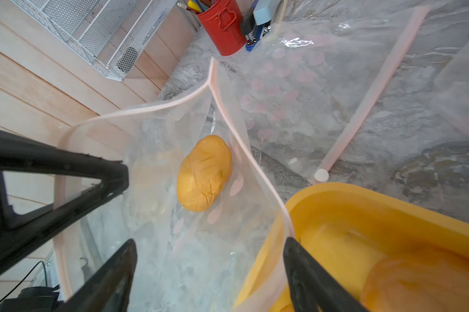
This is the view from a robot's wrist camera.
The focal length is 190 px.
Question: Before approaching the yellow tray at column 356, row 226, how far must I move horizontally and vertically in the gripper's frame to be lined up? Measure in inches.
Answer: Shift 5.7 in to the right and 2.6 in down.

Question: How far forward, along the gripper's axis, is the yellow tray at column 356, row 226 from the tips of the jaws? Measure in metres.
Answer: 0.071 m in the pointing direction.

